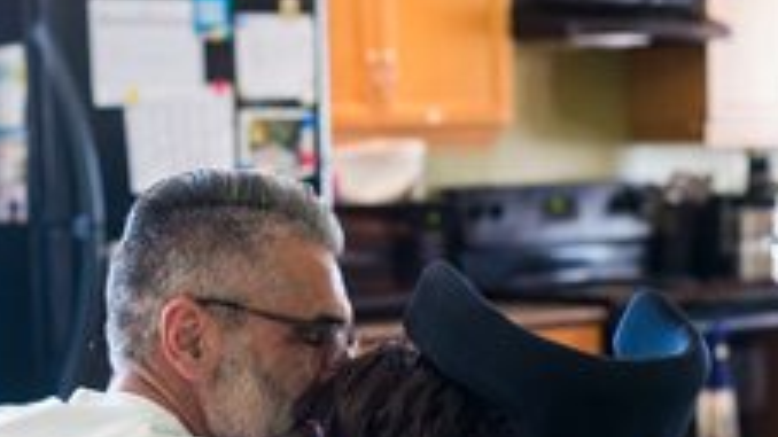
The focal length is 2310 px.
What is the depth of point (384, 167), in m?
5.980
